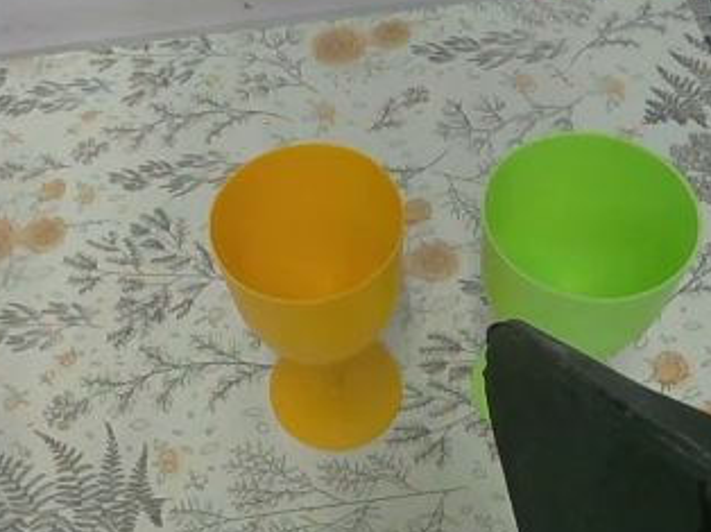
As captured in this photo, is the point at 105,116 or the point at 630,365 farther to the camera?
the point at 105,116

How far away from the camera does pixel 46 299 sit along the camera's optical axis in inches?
21.88

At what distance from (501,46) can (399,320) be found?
9.29 inches

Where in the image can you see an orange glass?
(313,261)

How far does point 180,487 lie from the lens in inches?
19.15

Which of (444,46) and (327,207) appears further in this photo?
(444,46)

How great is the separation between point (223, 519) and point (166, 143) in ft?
0.90

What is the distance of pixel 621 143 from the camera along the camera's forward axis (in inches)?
15.28

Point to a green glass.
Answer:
[592, 245]

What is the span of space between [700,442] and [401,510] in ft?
1.29

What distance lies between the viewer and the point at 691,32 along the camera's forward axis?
0.65 metres

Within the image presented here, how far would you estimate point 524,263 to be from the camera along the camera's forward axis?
43.7 cm

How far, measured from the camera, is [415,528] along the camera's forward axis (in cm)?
47.0

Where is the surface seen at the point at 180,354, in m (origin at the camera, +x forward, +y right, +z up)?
(0.531, -0.106, -0.053)

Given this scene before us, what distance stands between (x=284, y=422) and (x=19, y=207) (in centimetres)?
25.2

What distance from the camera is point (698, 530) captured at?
0.09 m

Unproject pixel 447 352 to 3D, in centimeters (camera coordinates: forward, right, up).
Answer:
(52.3, 5.1, -4.9)

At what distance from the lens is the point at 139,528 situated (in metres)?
0.47

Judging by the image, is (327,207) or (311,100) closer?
(327,207)
